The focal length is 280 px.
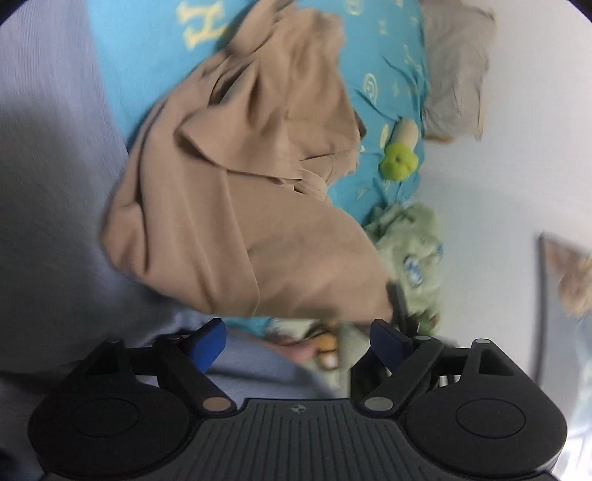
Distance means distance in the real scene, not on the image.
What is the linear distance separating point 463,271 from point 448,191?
1.884 ft

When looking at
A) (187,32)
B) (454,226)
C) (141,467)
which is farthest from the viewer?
(454,226)

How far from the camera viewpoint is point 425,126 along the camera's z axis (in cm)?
110.3

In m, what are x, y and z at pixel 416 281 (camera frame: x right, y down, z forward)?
(0.282, 0.060, 0.627)

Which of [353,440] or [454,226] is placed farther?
[454,226]

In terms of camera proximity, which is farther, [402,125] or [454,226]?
[454,226]

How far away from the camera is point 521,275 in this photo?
0.99m

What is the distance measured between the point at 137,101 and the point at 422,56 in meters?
1.13

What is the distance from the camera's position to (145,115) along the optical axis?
0.15 meters

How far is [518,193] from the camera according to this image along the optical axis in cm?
125.0

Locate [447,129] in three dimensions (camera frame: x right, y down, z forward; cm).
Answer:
(70.6, -61.0, 107.9)

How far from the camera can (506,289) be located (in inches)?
38.50

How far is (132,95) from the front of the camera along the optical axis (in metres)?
0.14

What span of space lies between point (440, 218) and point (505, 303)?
57.3 cm

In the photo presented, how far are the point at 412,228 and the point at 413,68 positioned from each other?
588 millimetres

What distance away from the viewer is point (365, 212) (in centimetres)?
71.9

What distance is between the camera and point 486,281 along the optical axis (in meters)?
1.03
